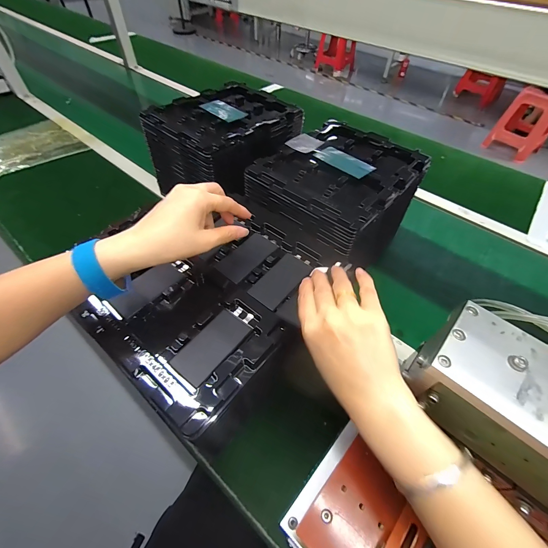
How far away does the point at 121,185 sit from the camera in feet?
2.374

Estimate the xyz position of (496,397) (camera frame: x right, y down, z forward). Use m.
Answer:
(0.155, 0.087, 0.199)

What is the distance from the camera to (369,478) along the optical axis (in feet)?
0.920

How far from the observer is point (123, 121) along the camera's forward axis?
140.5 centimetres

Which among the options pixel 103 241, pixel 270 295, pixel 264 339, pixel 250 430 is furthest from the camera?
pixel 250 430

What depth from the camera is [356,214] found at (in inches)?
15.74

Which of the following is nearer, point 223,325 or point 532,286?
point 223,325

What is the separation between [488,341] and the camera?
0.224 metres

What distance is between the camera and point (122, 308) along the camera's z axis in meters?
0.326

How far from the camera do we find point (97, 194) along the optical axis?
694 millimetres

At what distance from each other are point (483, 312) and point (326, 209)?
0.757 ft

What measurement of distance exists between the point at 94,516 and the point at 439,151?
1337mm

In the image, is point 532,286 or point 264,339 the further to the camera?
point 532,286

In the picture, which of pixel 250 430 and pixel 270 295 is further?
pixel 250 430

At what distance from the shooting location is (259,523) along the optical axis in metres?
0.343

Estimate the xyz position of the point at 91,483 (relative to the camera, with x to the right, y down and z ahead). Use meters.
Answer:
(-0.425, 0.487, 0.663)

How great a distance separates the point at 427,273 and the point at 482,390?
439mm

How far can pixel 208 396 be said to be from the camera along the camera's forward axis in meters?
0.271

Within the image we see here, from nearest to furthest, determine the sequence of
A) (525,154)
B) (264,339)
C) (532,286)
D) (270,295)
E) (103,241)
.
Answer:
(103,241)
(264,339)
(270,295)
(532,286)
(525,154)

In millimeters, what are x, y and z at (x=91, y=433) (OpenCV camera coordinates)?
(-420, 365, 654)

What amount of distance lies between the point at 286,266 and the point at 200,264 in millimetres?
131

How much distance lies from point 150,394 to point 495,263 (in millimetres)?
686

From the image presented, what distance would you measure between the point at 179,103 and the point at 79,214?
34.3 centimetres
